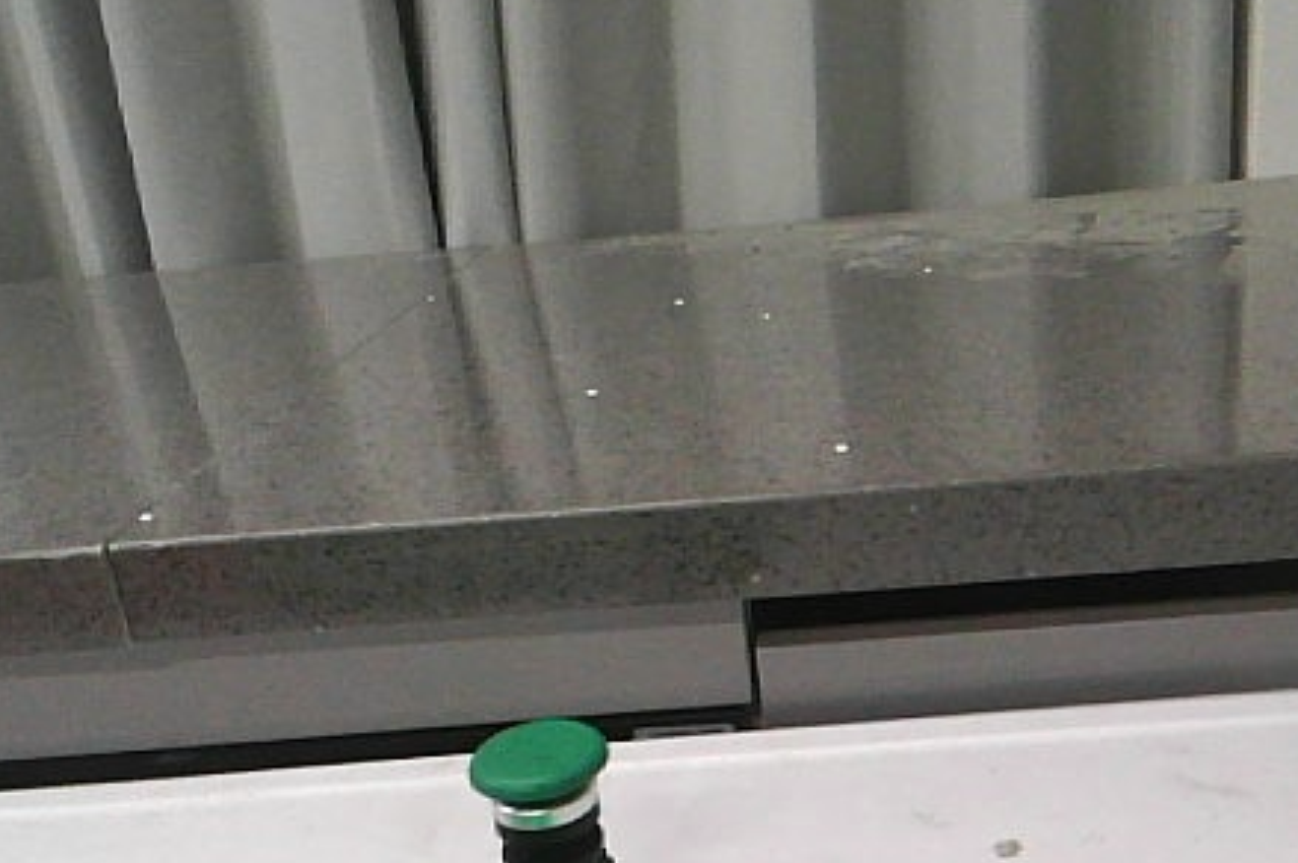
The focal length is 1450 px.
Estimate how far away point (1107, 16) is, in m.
1.09
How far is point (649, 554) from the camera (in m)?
0.52
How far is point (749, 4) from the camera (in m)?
1.07
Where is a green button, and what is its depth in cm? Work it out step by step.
Pixel: (542, 761)
Edges: (471, 762), (604, 762)
Apparent size = 604 - 471 = 133 px
Physical size ≈ 3.6 cm
Distance = focal length * physical size / apparent size = 1450 * 3.6 / 133 = 39.2 cm
